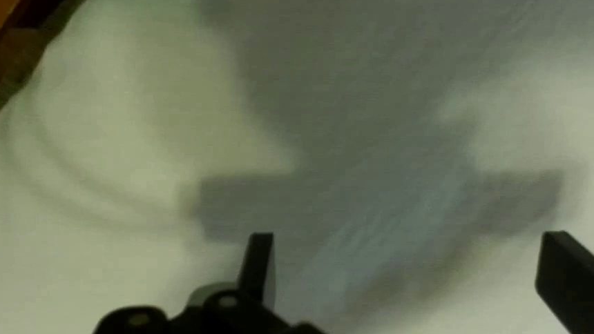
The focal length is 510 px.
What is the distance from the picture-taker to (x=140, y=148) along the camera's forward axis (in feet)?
0.751

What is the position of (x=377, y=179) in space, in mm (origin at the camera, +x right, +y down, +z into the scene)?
(38, 6, 238)

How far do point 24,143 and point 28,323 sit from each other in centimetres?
9.8

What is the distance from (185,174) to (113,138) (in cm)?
3.5

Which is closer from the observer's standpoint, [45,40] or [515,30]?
[515,30]

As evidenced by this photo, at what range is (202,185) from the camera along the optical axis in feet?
0.772

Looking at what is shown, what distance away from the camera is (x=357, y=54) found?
219 mm

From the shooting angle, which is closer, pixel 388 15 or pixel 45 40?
pixel 388 15

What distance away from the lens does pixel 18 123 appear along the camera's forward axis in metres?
0.238

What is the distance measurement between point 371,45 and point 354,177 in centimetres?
6.0

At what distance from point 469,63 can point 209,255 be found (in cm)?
15.1

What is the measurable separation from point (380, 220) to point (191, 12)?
126 millimetres

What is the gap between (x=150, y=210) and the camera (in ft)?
0.788

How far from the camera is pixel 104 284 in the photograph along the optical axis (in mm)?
256

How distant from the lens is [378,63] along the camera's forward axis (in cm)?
22.1

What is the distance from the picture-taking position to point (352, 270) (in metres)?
0.252

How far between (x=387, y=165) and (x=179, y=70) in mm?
102

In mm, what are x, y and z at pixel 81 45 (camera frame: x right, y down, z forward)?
(-89, -50, 216)

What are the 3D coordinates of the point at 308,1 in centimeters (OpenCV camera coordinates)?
(0.5, -6.8, 21.0)

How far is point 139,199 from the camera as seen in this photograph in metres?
0.238
